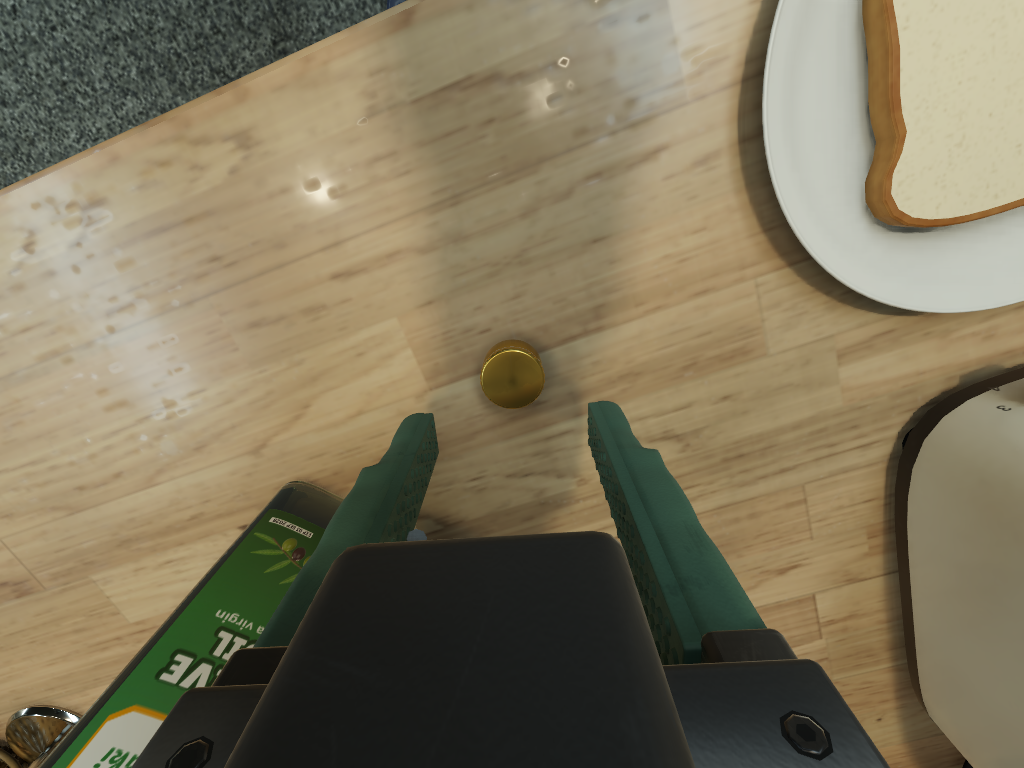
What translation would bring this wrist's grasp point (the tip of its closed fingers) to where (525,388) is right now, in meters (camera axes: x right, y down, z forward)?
(0.007, -0.014, 0.052)

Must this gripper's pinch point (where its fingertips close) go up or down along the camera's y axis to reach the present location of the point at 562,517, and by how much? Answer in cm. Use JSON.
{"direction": "down", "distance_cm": 6.3}

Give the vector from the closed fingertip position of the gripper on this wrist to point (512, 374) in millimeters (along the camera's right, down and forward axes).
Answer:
(0, -21, 49)

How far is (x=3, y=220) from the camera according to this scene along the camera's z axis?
21.3 cm

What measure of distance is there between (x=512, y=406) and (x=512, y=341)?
32 mm

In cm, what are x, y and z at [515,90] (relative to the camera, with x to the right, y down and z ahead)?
(0.2, -12.6, 19.4)

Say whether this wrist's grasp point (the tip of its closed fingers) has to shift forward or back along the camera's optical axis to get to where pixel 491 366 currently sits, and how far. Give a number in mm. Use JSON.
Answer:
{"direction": "forward", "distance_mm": 48}

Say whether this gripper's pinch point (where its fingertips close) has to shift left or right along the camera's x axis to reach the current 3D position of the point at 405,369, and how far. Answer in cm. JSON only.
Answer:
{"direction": "left", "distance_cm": 5.6}

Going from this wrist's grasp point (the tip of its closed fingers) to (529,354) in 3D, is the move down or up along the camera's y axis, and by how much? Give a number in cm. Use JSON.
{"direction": "up", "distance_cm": 3.0}

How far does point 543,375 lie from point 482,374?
0.029 meters

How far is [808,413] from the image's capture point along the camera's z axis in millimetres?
245

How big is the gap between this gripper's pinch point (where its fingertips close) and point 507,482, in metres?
0.102

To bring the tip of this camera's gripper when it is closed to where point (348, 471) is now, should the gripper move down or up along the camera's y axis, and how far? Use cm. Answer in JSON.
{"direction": "down", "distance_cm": 3.4}

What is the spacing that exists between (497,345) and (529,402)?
0.107 ft

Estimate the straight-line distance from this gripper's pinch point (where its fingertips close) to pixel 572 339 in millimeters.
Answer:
81

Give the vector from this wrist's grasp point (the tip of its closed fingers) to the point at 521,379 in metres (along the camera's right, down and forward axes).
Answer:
(0.005, -0.018, 0.050)

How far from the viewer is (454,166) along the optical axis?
20.4cm

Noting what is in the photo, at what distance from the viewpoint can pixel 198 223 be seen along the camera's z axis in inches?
8.40

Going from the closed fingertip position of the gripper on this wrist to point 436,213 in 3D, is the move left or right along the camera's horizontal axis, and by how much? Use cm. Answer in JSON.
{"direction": "left", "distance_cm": 3.5}

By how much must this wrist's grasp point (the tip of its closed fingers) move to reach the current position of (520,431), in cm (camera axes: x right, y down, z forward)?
(0.5, 1.0, 8.2)
